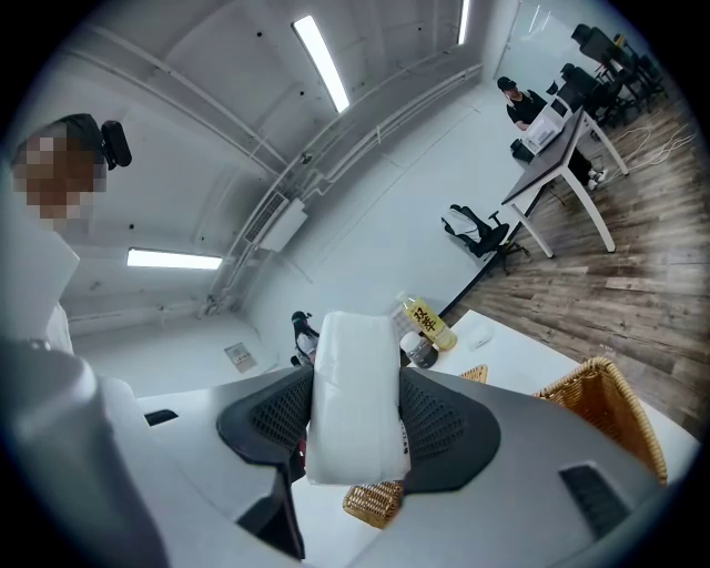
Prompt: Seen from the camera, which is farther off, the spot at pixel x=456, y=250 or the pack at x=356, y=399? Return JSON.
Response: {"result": "spot at pixel x=456, y=250"}

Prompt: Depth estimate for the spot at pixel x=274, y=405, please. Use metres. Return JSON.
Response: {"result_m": 0.06}

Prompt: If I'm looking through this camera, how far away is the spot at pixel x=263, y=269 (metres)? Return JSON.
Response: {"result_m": 3.11}

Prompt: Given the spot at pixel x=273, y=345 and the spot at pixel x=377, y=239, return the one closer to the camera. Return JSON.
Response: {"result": "spot at pixel x=377, y=239"}

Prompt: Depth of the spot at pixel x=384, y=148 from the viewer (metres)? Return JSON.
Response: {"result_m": 2.58}

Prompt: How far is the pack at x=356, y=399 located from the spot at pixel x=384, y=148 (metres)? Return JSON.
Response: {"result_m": 3.63}

